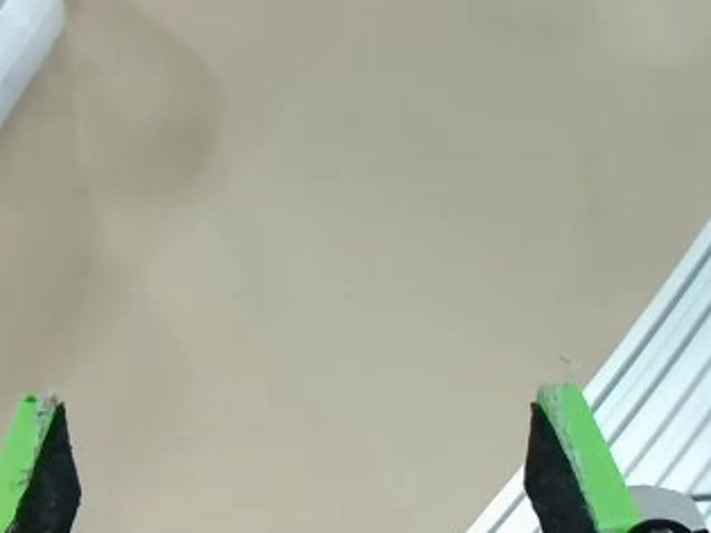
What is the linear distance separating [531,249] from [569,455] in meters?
0.350

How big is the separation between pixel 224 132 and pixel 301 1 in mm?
87

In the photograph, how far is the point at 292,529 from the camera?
0.446 m

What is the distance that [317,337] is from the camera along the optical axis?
447mm

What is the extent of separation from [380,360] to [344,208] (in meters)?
0.086

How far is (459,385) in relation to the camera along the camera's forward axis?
45.7 cm

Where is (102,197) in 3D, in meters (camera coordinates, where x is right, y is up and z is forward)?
(-0.138, 0.037, 0.433)

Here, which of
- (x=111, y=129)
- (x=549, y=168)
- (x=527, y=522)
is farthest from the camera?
(x=527, y=522)

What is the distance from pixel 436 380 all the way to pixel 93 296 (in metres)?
0.195

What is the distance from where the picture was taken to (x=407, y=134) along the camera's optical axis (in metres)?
0.453

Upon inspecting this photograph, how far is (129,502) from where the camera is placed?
43.4 cm

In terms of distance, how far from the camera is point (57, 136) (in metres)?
0.430

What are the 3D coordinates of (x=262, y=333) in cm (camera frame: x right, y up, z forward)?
(-5.0, -3.7, 44.4)

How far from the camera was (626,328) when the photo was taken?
18.44 inches

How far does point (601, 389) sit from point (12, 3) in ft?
1.637

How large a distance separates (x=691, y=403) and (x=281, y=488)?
367 millimetres

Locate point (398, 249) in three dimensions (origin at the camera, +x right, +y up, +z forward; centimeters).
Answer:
(2.4, 0.9, 45.3)

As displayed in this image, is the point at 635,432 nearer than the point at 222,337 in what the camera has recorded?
No

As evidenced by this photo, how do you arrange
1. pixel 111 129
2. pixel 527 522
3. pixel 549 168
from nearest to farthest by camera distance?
pixel 111 129 → pixel 549 168 → pixel 527 522

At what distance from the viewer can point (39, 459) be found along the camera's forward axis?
120mm

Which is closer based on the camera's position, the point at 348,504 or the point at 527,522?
the point at 348,504

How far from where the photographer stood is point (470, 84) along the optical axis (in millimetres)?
458
